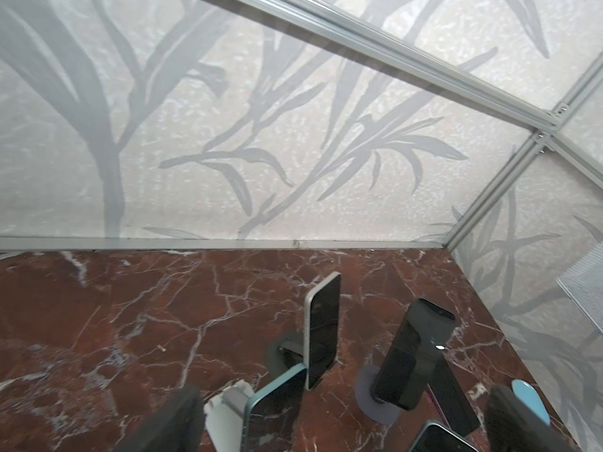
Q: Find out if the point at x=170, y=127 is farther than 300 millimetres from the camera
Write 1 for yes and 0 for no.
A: 1
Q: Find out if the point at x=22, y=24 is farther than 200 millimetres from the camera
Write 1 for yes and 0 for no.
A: 1
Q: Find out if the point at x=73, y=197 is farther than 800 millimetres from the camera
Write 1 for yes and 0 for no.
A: 0
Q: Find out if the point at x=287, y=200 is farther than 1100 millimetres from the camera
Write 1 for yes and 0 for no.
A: 0
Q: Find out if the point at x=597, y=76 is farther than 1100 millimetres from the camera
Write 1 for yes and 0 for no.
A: 0
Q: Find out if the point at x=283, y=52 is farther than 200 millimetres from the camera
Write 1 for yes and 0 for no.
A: 1
